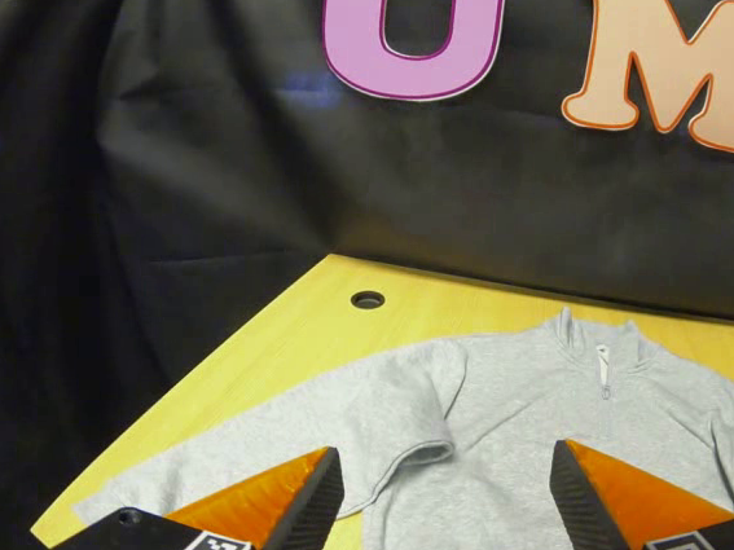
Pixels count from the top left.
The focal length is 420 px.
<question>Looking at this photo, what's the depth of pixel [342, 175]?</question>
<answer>65.2 centimetres</answer>
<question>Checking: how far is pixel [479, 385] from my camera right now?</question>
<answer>44.3 centimetres</answer>
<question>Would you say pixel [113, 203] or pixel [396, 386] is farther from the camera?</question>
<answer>Pixel [113, 203]</answer>
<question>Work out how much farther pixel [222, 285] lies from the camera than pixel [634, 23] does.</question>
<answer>40.0 centimetres</answer>
